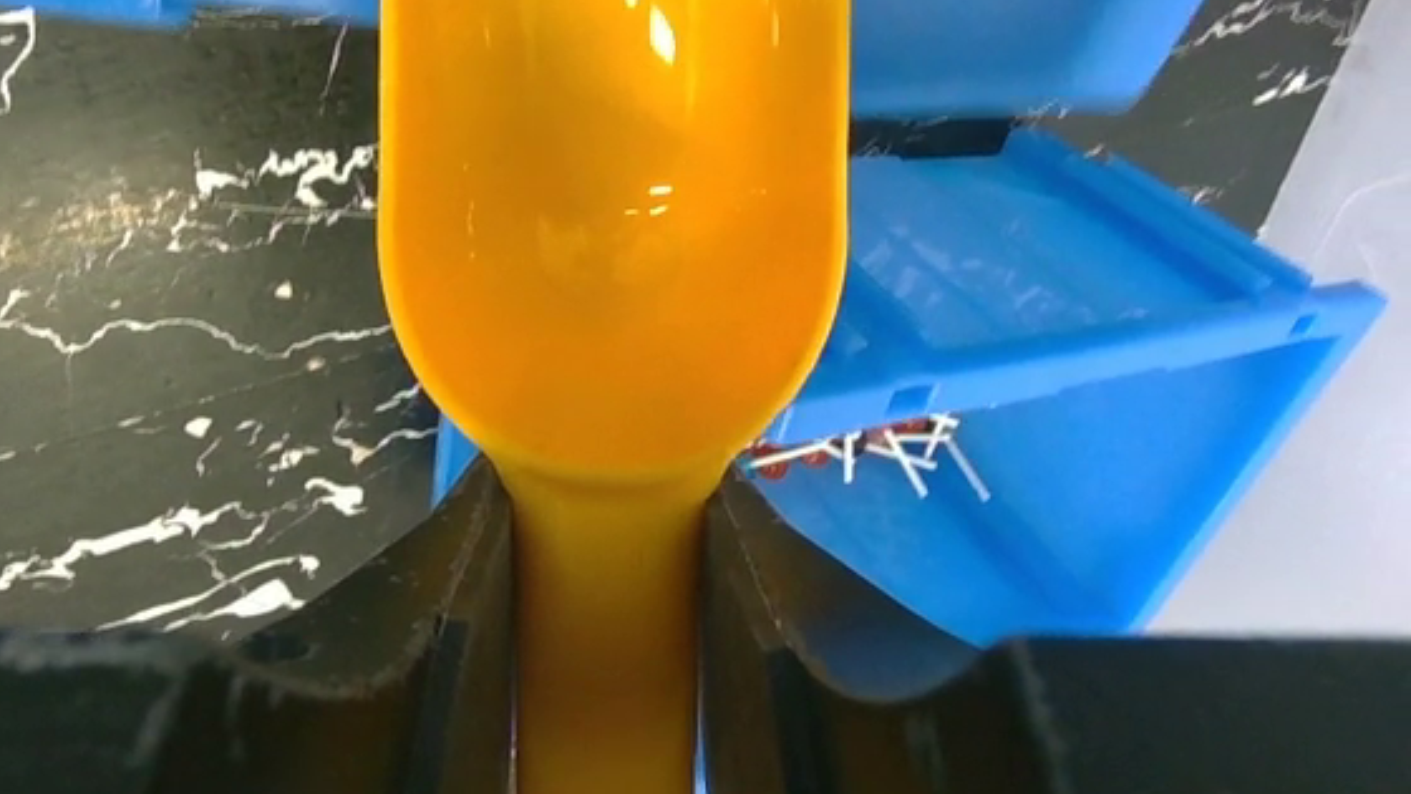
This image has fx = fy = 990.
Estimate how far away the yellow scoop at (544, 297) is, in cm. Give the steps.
Actual span ≈ 5.3 cm
Endpoints: (386, 297), (835, 297)
Span in pixels = 835 - 386 = 449 px
Distance from the camera = focal length · actual span / span in pixels = 990 · 5.3 / 449 = 11.7 cm
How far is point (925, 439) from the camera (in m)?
0.386
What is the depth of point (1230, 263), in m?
0.266
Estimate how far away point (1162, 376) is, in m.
0.319
